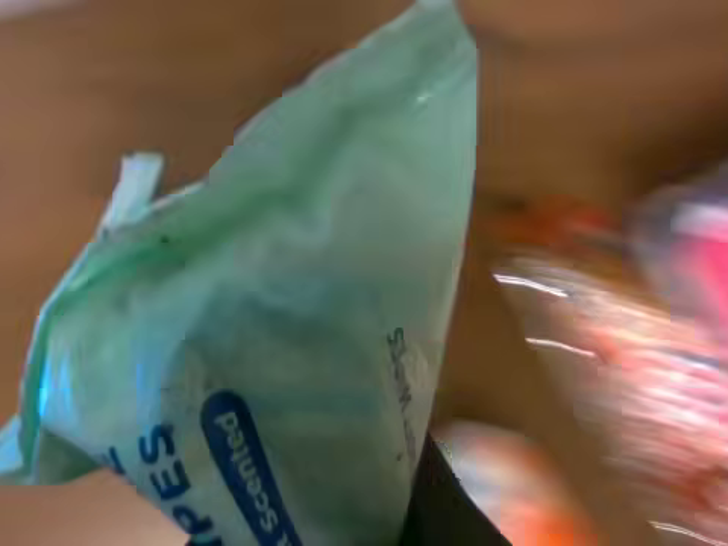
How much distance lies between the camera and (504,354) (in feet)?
0.705

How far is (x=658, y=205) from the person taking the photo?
0.234m

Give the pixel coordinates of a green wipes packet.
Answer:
[285,334]

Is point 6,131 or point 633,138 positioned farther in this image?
point 633,138

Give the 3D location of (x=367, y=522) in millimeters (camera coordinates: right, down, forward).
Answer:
(0, 31, 61)

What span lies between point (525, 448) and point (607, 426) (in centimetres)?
3.8

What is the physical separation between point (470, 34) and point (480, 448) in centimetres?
18.5

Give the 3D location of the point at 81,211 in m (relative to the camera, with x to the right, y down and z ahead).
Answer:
(-0.117, -0.025, 0.194)

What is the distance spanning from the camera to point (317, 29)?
0.724 ft

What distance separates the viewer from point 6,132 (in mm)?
193

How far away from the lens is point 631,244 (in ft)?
0.760

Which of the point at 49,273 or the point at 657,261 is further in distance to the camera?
the point at 657,261

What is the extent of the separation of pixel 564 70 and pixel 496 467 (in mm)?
182

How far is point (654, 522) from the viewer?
0.707 ft

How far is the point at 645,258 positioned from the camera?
0.231m

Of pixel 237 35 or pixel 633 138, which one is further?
pixel 633 138

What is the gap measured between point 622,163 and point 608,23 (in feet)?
0.232

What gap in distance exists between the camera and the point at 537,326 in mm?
219
